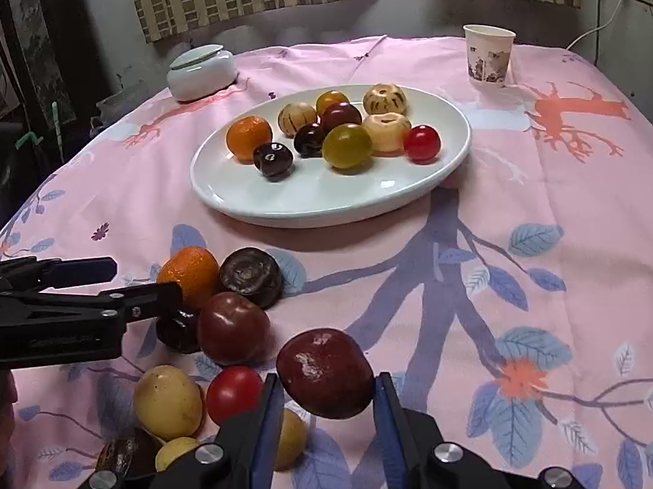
Q: The lidded jar stays where it is. Does the red tomato @ <422, 143> need to be moved left or right to reach it?
A: Left
Q: Does moving the dark red plum to where the red tomato @ <422, 143> is mean moving it farther from the camera or closer to the camera?
A: Farther
Q: Judging by the photo, is the paper cup more to the left or more to the right than the dark red plum?
A: Right
Q: The paper cup remains still. In the picture, must the dark red plum travel down or up to get to it?
A: Up
Q: Relative to where the dark red plum is in the frame, is the lidded jar up or down?
A: Up
Q: Vertical direction only, in the image: which way is the paper cup from the red tomato @ <422, 143>, up or down?
A: Up
Q: Is the dark red plum thinner than 5 cm in width? Write 1 for yes and 0 for no.
A: 1
